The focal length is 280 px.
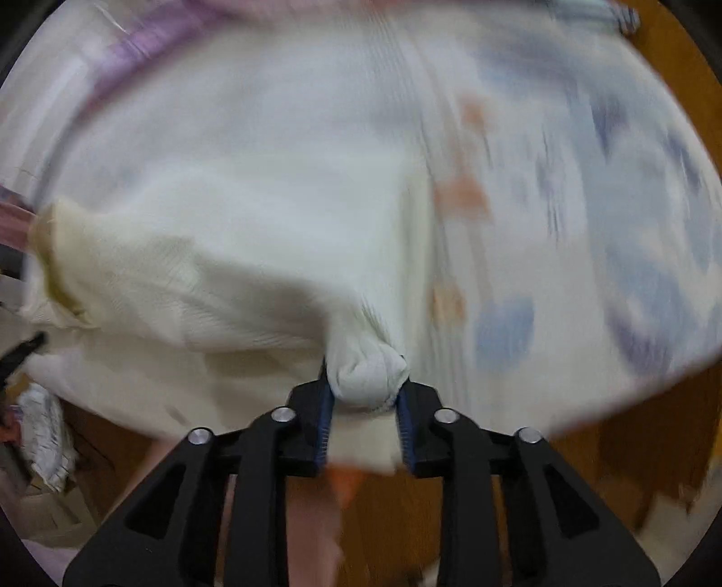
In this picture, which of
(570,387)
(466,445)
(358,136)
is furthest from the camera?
(358,136)

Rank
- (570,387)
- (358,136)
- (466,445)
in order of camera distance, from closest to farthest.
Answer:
(466,445)
(570,387)
(358,136)

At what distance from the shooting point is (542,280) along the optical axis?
231 millimetres

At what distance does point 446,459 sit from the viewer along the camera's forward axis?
63 mm

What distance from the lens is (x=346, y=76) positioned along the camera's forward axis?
28.4 centimetres

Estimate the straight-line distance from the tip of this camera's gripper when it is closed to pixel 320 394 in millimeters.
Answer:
38

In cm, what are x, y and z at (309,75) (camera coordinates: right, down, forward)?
(-7.0, -30.5, 29.5)

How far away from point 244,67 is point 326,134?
266 mm

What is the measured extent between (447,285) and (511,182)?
0.456 feet

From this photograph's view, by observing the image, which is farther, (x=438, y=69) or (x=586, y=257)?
(x=438, y=69)

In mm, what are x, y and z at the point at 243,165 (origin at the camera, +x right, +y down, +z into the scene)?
(-132, -146, 273)

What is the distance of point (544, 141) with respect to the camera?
0.249m

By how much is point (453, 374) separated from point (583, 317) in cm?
15.4

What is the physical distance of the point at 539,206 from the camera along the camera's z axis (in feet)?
0.793

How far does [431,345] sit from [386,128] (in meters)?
0.233

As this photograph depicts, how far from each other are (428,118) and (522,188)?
0.133 metres

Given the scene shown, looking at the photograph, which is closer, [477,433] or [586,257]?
[477,433]

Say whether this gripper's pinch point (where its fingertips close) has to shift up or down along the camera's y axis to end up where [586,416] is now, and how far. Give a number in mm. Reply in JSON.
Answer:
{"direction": "down", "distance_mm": 89}

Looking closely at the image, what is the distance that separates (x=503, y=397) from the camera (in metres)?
0.219

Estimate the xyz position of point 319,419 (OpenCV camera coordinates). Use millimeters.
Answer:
(-13, 38, 80)

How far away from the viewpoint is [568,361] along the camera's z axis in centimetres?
21.4

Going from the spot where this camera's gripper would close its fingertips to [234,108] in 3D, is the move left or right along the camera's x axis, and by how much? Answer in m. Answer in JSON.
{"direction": "left", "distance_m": 0.179}

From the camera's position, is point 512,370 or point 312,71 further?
point 312,71

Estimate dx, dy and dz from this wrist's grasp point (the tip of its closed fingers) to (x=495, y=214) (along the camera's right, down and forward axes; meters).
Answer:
(0.134, -0.117, 0.117)

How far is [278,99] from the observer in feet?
0.958

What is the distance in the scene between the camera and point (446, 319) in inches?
9.37

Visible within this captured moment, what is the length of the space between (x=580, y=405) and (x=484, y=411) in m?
0.114
